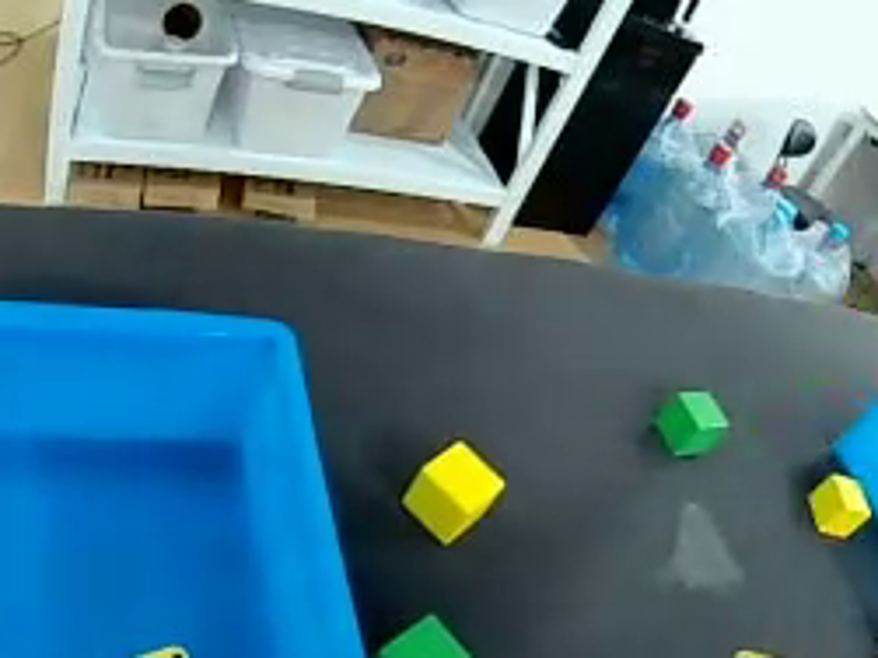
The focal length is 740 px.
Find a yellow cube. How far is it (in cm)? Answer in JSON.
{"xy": [459, 484], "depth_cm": 33.0}
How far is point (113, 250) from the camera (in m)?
0.382
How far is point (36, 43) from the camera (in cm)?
172.4
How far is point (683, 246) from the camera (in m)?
1.897
